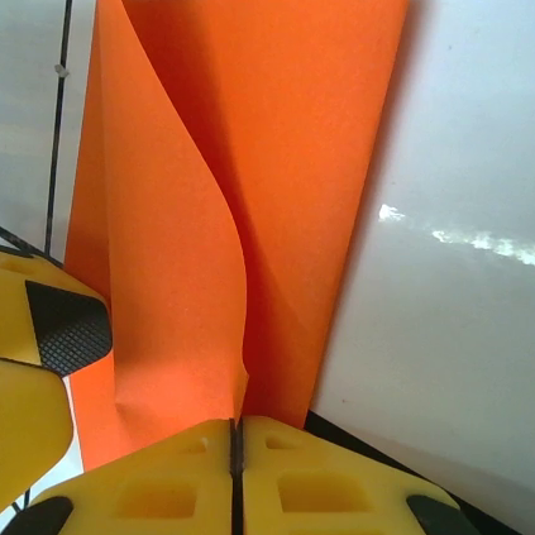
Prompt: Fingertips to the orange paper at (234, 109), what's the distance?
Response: 62 millimetres

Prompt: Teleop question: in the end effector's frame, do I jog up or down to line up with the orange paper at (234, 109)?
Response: up

